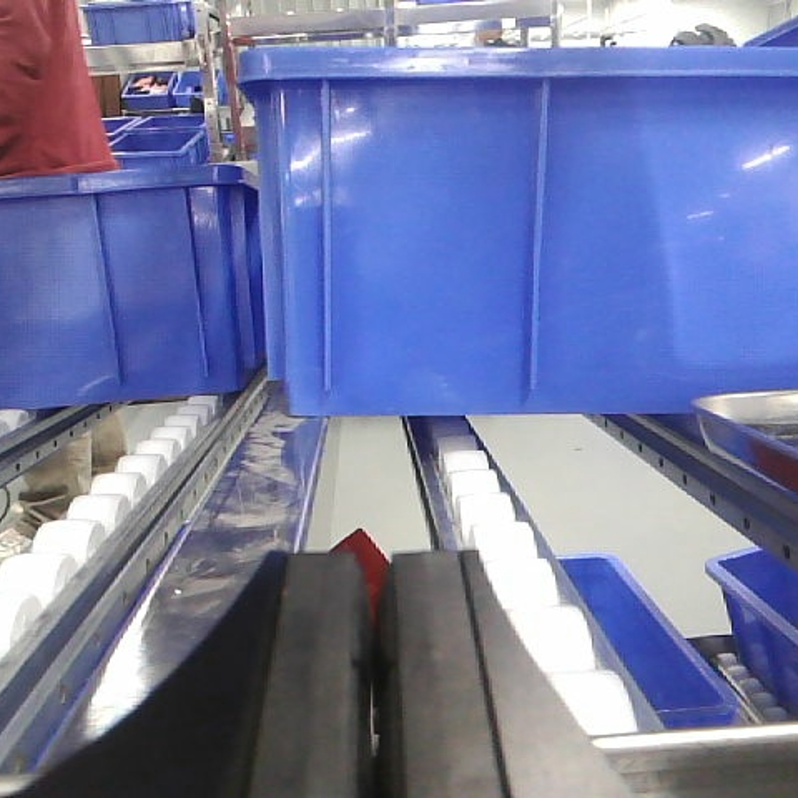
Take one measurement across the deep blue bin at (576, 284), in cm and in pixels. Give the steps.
Real size ≈ 17.6 cm
Edge pixels: (576, 49), (576, 411)
Apparent size = 411 - 49 = 362 px
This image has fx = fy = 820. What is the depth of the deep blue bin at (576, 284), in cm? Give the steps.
Depth = focal length × real size / apparent size = 820 × 17.6 / 362 = 39.9 cm
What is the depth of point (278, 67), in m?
0.348
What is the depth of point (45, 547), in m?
0.351
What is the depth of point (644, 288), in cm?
41.0
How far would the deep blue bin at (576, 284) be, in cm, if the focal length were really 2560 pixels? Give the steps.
Depth = focal length × real size / apparent size = 2560 × 17.6 / 362 = 124.5 cm
